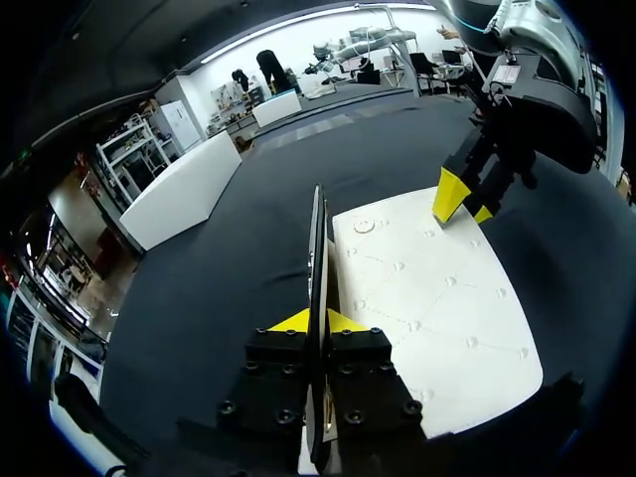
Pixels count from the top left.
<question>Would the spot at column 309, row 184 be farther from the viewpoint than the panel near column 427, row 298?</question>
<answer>yes</answer>
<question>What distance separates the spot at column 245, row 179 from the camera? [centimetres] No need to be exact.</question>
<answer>58</answer>
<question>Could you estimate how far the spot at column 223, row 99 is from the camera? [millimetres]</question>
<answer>4167</answer>
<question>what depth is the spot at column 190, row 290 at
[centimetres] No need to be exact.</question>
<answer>31</answer>
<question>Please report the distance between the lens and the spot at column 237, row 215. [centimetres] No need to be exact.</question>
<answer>43</answer>
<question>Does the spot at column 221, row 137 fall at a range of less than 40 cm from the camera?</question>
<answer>no</answer>
